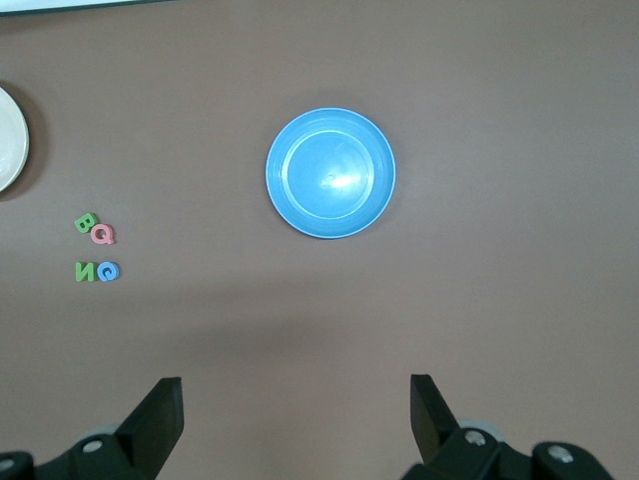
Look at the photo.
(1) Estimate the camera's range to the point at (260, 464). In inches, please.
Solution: 25.2 inches.
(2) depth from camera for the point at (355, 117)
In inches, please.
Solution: 23.1 inches.
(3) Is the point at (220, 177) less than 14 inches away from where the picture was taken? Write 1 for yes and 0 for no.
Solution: 0
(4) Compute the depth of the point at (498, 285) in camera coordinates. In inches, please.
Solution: 24.1 inches.
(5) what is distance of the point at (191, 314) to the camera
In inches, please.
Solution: 24.9 inches.
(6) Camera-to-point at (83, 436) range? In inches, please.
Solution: 25.6 inches.
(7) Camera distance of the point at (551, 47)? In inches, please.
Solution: 23.2 inches.
